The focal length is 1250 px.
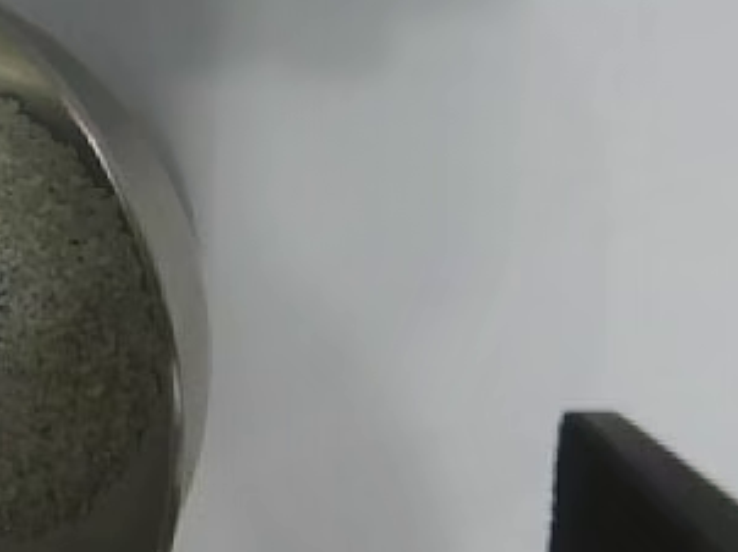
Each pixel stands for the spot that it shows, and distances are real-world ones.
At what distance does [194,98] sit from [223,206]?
0.097 feet

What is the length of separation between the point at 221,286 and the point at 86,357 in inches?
1.58

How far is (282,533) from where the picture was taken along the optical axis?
0.338 m

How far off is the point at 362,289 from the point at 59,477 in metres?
0.094

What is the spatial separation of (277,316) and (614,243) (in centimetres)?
8.7

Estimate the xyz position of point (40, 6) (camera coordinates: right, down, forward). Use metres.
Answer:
(-0.089, -0.073, 0.329)

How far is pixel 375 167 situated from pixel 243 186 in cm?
3.5

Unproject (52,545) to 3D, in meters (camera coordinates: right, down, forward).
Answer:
(-0.081, 0.069, 0.319)

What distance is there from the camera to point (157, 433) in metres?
0.319

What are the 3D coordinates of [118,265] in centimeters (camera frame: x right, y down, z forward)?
(-6.5, -0.3, 32.0)

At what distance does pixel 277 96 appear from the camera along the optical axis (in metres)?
0.322

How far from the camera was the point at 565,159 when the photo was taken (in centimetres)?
31.2

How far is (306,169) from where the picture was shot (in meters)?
0.324

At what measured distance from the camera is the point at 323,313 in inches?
12.92

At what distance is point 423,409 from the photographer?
32.7 centimetres

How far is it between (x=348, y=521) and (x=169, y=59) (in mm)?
130

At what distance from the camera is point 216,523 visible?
13.43 inches

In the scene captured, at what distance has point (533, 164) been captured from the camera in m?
0.314
